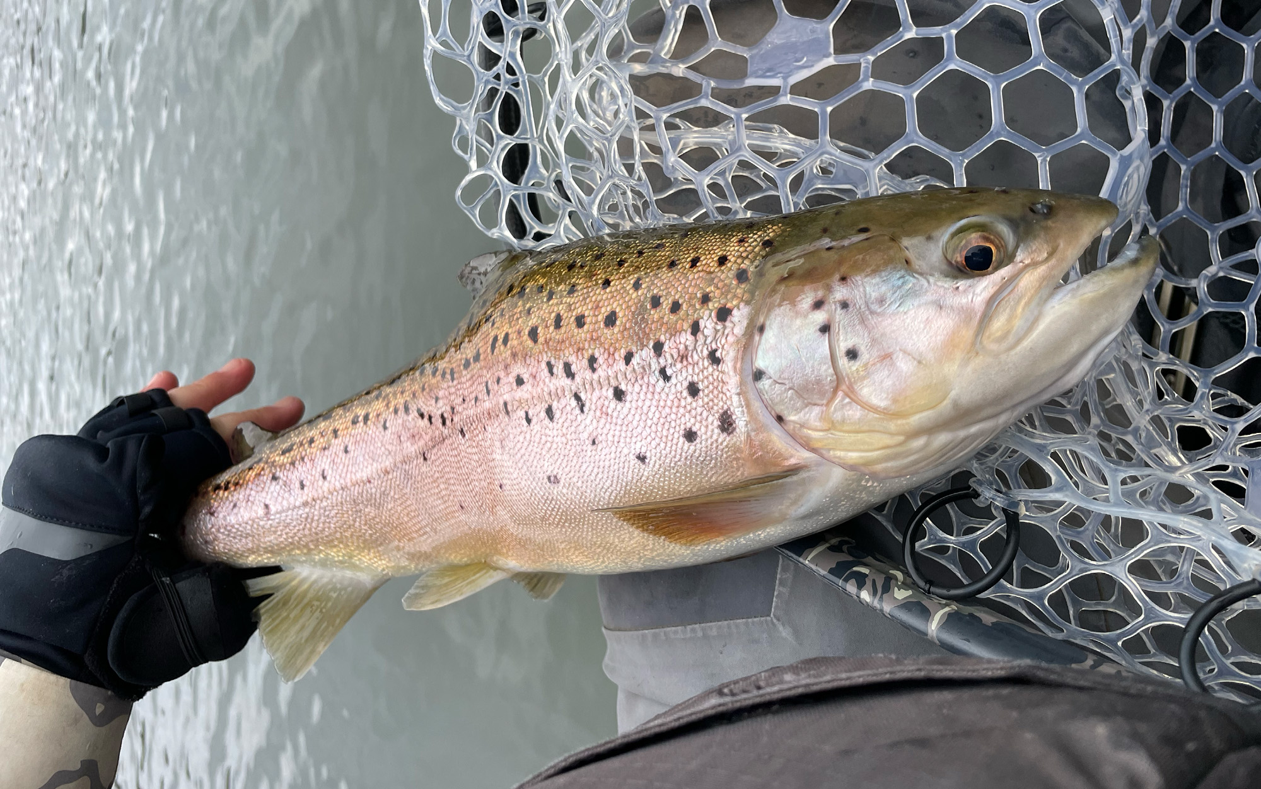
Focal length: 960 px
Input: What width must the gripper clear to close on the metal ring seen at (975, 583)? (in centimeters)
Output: 5 cm
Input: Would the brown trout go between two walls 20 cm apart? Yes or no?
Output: yes
